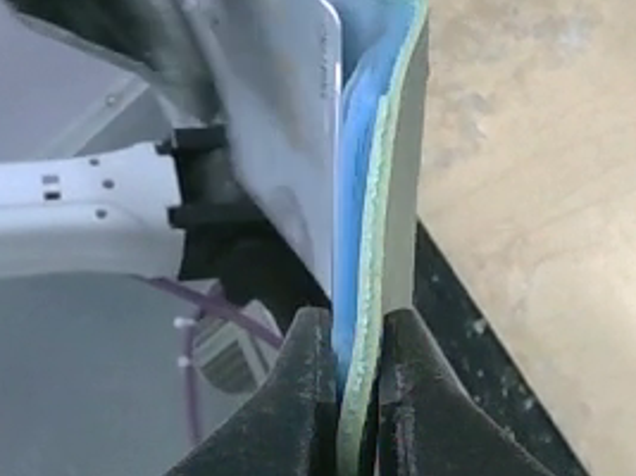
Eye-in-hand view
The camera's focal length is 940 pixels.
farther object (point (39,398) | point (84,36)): Point (39,398).
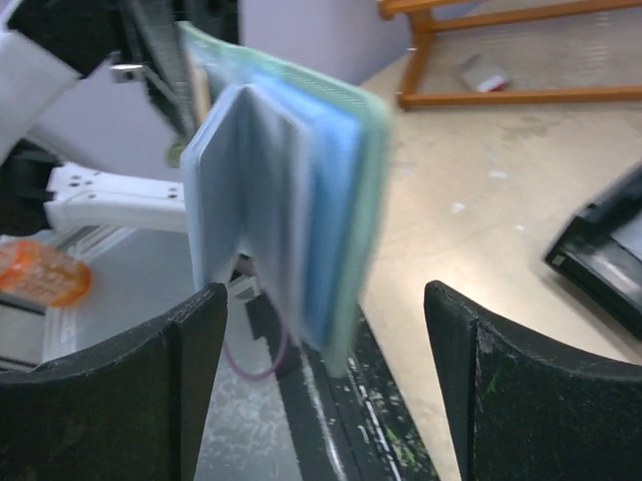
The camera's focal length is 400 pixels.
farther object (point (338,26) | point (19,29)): Point (338,26).
